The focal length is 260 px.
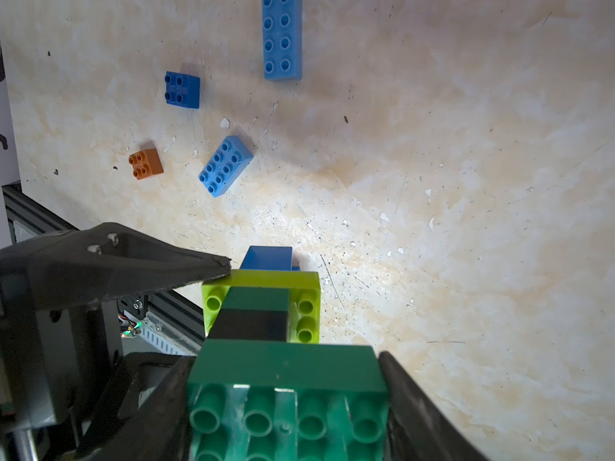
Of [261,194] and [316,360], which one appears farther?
[261,194]

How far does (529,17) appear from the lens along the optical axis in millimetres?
193

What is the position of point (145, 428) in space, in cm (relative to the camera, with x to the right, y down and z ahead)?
(-4.1, 4.6, 6.2)

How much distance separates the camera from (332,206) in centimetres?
27.7

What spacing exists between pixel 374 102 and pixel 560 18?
0.124 m

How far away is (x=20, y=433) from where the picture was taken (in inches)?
4.15

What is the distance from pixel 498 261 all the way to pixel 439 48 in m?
0.175

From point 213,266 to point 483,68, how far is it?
0.239 metres

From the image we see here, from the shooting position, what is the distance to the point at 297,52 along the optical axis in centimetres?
22.9

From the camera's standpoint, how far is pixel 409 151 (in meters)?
0.240

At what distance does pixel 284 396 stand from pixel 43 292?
0.106 m

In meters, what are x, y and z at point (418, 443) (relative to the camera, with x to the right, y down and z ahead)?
(0.026, 0.048, 0.067)

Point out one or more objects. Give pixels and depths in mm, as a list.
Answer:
- dark green brick (282, 365): 88 mm

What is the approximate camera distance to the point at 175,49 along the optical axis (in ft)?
0.907

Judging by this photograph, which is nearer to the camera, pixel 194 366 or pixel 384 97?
pixel 194 366

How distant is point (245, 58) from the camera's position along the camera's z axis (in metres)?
0.257

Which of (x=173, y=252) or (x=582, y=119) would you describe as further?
(x=582, y=119)

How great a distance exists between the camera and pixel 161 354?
6.57 inches
